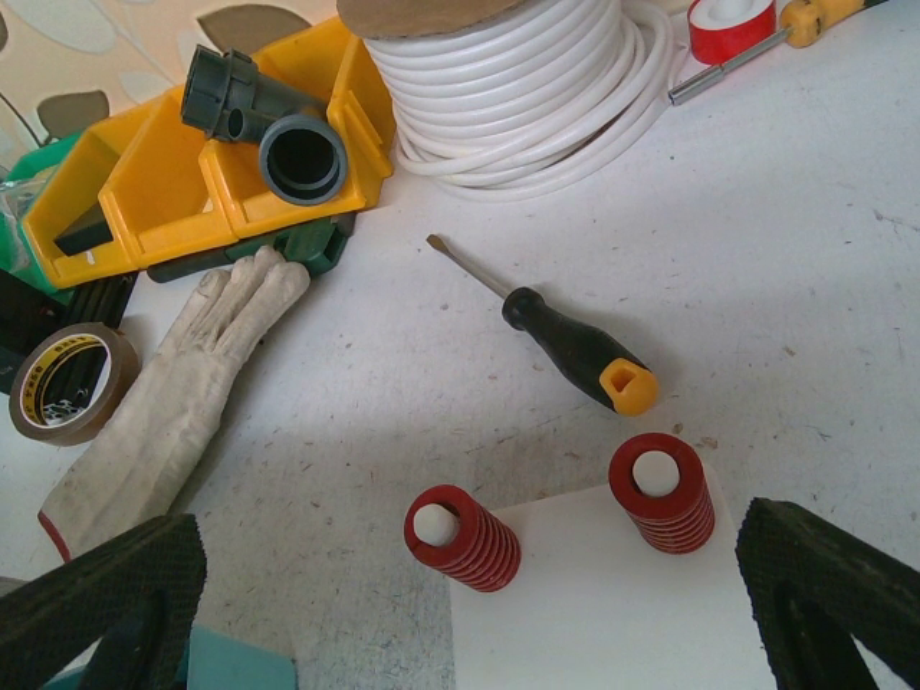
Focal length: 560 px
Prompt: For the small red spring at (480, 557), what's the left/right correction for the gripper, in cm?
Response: Right: 0.7 cm

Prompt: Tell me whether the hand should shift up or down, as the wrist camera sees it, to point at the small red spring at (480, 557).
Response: Down

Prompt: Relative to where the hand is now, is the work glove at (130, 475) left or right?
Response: Left

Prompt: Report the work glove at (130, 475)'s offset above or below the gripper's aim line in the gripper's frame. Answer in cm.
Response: Down: 16.9 cm

